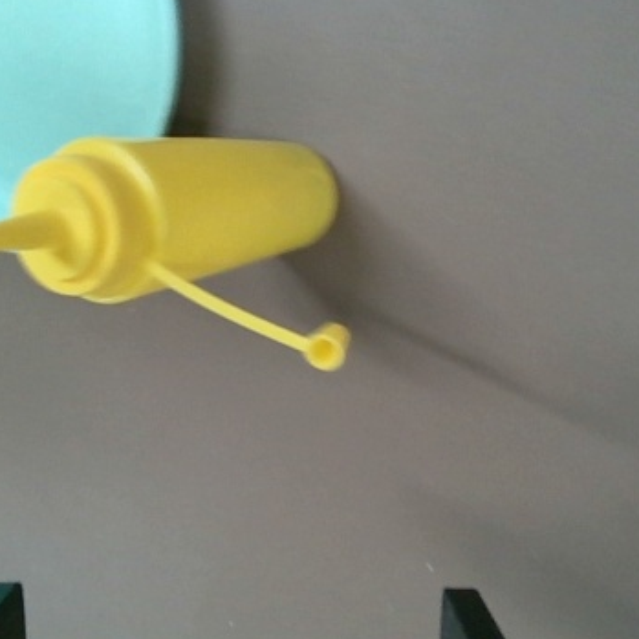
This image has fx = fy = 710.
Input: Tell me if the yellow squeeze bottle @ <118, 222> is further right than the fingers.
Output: No
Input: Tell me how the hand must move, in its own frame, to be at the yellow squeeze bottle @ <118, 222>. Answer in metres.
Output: 0.033 metres to the left; 0.089 metres up; 0.033 metres forward
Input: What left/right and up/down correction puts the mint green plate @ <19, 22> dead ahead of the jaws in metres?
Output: 0.122 metres to the left; 0.199 metres up
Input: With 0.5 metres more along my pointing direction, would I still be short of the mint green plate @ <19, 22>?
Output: No
